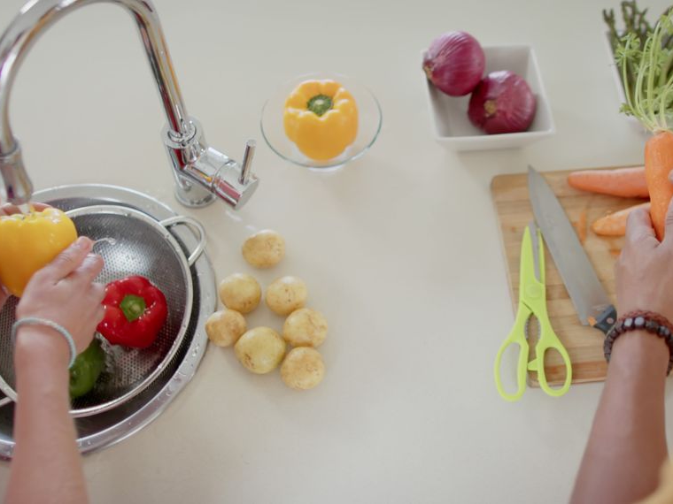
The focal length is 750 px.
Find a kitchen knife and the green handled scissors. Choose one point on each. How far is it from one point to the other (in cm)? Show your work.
Kitchen knife: pixel (570, 258), depth ≈ 84.8 cm
Green handled scissors: pixel (523, 316), depth ≈ 82.1 cm
Difference across the image ≈ 8.6 cm
Depth difference = 84.8 − 82.1 = 2.7 cm
Total distance = √(difference across the image² + depth difference²) = √(8.6² + 2.7²) = 9.0 cm
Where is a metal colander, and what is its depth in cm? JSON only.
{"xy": [122, 261], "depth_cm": 88.8}
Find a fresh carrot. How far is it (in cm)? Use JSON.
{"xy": [655, 103], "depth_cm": 88.3}
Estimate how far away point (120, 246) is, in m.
0.890
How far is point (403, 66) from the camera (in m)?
1.005
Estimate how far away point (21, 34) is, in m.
0.585
